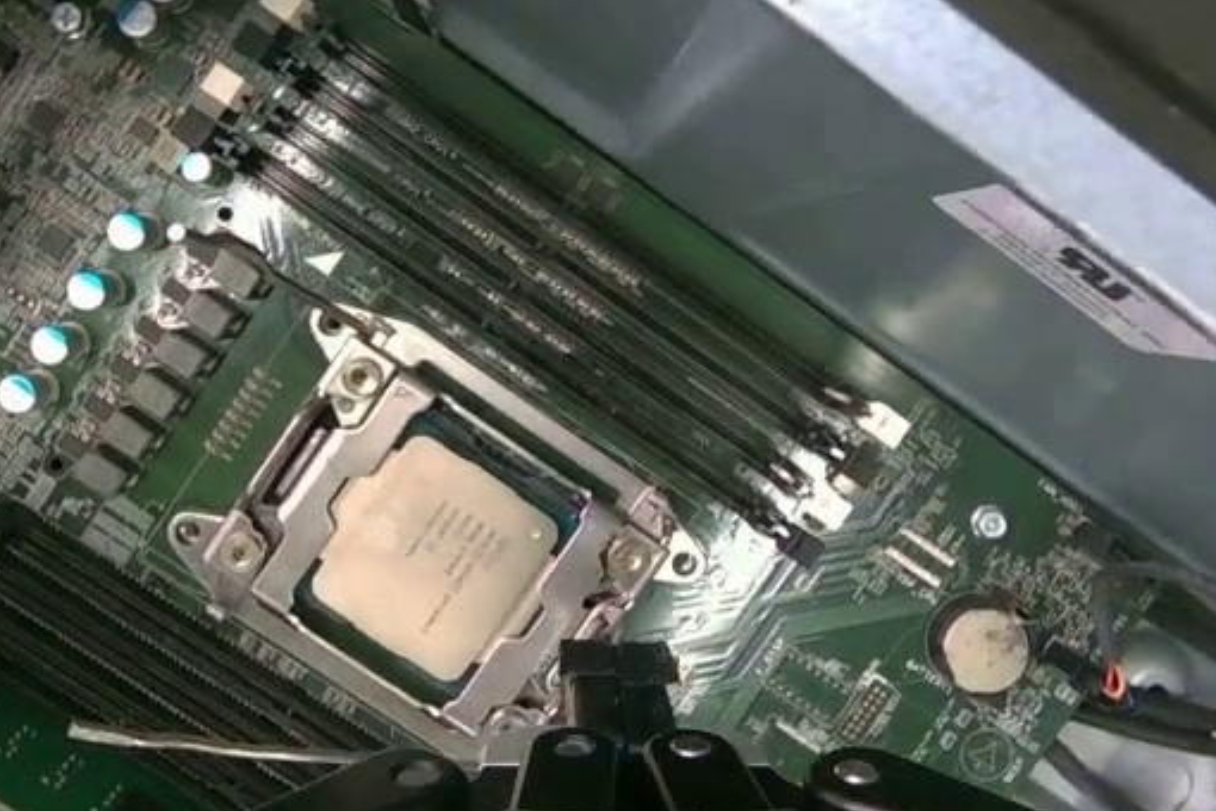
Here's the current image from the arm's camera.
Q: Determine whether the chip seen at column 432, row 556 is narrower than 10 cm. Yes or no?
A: yes
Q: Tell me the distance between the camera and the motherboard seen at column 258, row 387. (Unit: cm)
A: 21 cm
